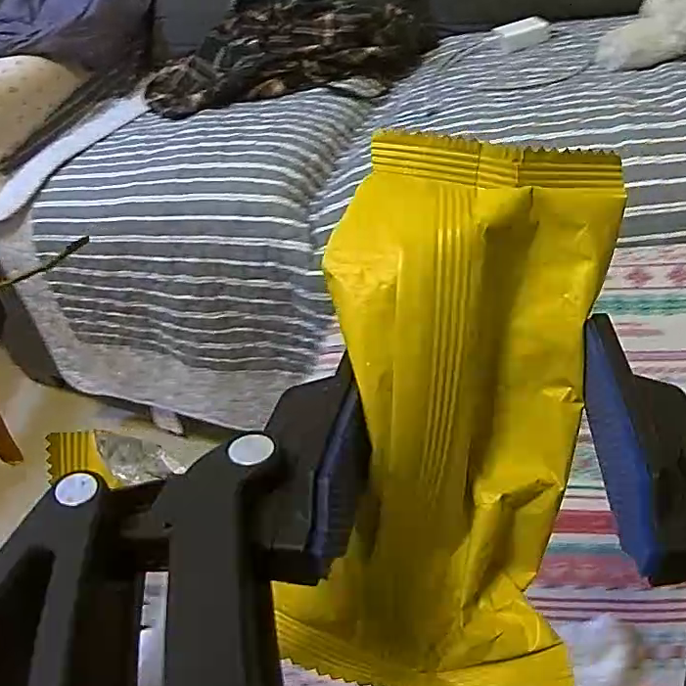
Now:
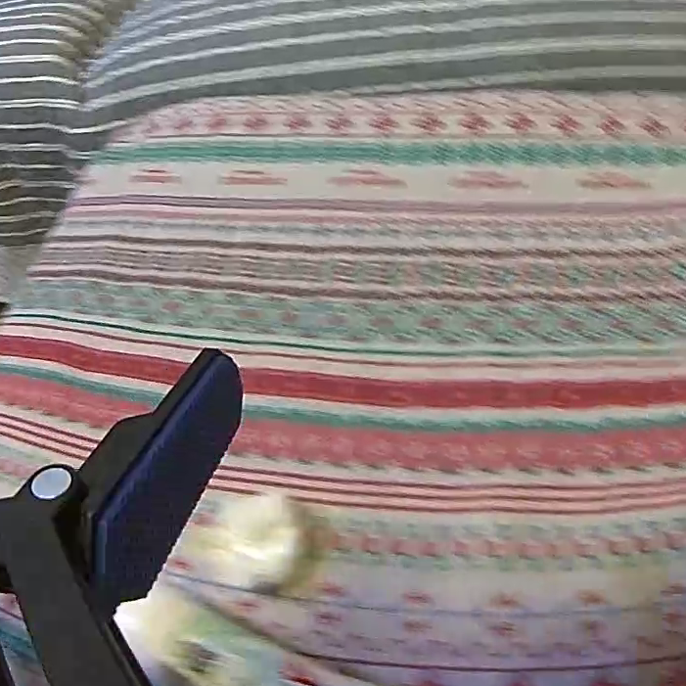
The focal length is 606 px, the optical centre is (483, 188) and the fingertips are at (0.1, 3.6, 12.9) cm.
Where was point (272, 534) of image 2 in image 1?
[606, 652]
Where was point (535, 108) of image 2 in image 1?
out of view
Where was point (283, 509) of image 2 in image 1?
[613, 630]
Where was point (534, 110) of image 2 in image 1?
out of view
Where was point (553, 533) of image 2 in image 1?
out of view
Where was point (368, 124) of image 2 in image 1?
[625, 277]
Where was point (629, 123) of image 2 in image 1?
out of view
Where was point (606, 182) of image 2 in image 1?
out of view
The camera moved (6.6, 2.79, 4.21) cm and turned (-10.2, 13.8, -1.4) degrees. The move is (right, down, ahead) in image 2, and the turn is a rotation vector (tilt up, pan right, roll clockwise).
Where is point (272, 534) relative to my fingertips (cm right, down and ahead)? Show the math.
Match in image 1: (606, 652)
Lens distortion: too large to triangulate
Estimated depth ~ 17.8 cm
Right of the camera ~ -7.4 cm
Down from the camera ~ 12.1 cm
Offset = (right, down, depth) - fingertips = (-7.4, 12.1, 17.8) - (0.1, 3.6, 12.9) = (-7.5, 8.5, 4.9) cm
Between the fingers? no
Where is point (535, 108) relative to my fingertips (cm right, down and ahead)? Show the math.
Match in image 1: out of view, so can't triangulate
Estimated depth ~ 38.0 cm
Right of the camera = (x - centre x) * depth / focal length = (535 - 483) * 38.0 / 606 = 3.3 cm
Down from the camera = (y - centre y) * depth / focal length = (108 - 188) * 38.0 / 606 = -5.0 cm
Offset = (right, down, depth) - fingertips = (3.3, -5.0, 38.0) - (0.1, 3.6, 12.9) = (3.2, -8.6, 25.1) cm
Between the fingers? no
